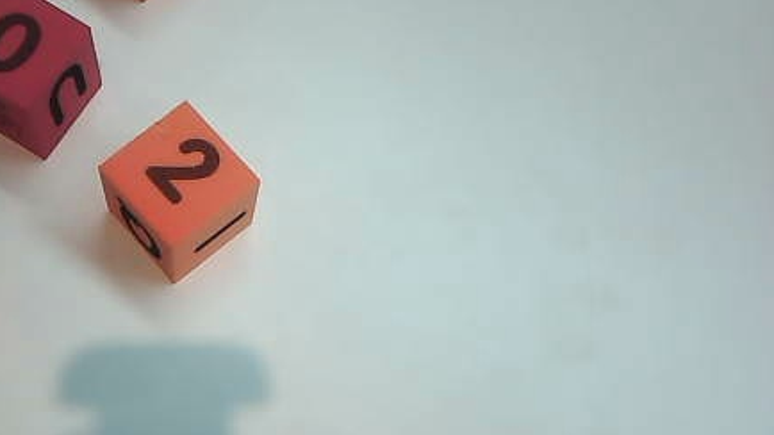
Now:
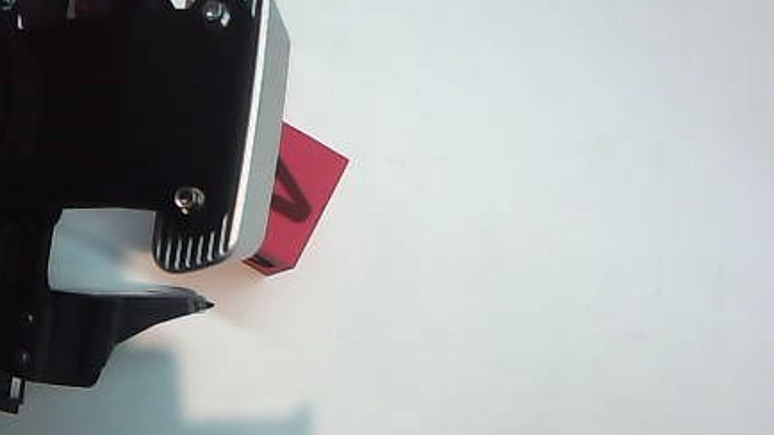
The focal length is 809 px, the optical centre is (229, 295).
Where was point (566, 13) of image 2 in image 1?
[758, 420]
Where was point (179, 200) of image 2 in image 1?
moved
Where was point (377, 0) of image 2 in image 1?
[557, 393]
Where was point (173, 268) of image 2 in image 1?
moved
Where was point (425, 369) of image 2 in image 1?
out of view
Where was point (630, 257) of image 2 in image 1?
out of view
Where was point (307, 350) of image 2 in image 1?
out of view
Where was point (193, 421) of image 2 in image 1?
out of view
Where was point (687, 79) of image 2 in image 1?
out of view
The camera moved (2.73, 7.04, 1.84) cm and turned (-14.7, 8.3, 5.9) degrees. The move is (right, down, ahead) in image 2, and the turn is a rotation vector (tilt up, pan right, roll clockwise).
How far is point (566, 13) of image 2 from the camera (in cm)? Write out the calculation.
In image 1: (758, 420)
Lens distortion: small
With the camera's turn undone = (758, 420) rotated by (14.7, -8.3, -5.9) degrees = (604, 164)
Shift in y = 164 − 13 = 151 px
Pixels from centre = 164 − 295 = -131 px
Depth = (focal length × move down − pixels from centre × move ahead) / shift = (809 × 7.04 − (-131) × 1.84) / 151 = (5695.36 − (-241.04)) / 151 = 5936.4 / 151 = 39.3 cm
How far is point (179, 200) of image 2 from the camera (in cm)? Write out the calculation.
In image 1: it moved, so can't triangulate
Estimated depth ≈ 19.5 cm
